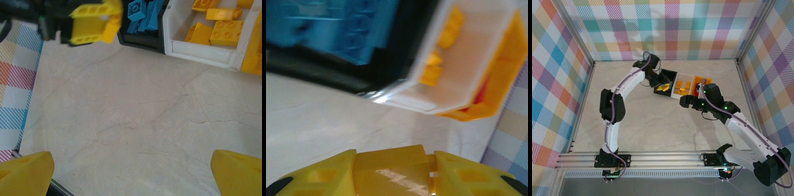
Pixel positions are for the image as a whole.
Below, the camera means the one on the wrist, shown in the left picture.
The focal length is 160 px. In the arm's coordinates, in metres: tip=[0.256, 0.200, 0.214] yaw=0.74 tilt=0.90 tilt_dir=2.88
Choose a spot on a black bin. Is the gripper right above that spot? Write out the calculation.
Black bin: pixel (141, 38)
Spot straight below the gripper: (203, 147)
Offset right in the picture ≈ -0.078 m
Offset up in the picture ≈ 0.202 m
Picture right, in the arm's axes = (cos(yaw), sin(yaw)) = (cos(0.74), sin(0.74)) = (0.738, 0.674)
Picture up, in the arm's axes = (-sin(yaw), cos(yaw)) = (-0.674, 0.738)
Move = offset right × picture right + offset up × picture up = -0.078 × (0.738, 0.674) + 0.202 × (-0.674, 0.738) = (-0.194, 0.097) m
New position = tip + move = (0.256, 0.200) + (-0.194, 0.097) = (0.062, 0.297) m
Length of the move = √((-0.194)² + 0.097²) = 0.217 m
Lined up (within 0.02 m)? 0.217 ≥ 0.02, so no
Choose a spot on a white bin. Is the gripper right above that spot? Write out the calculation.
White bin: pixel (204, 55)
Spot straight below the gripper: (203, 147)
Offset right in the picture ≈ 0.027 m
Offset up in the picture ≈ 0.133 m
Picture right, in the arm's axes = (cos(yaw), sin(yaw)) = (cos(0.74), sin(0.74)) = (0.738, 0.674)
Picture up, in the arm's axes = (-sin(yaw), cos(yaw)) = (-0.674, 0.738)
Move = offset right × picture right + offset up × picture up = 0.027 × (0.738, 0.674) + 0.133 × (-0.674, 0.738) = (-0.070, 0.116) m
New position = tip + move = (0.256, 0.200) + (-0.070, 0.116) = (0.186, 0.316) m
Length of the move = √((-0.070)² + 0.116²) = 0.135 m
Lined up (within 0.02 m)? 0.135 ≥ 0.02, so no
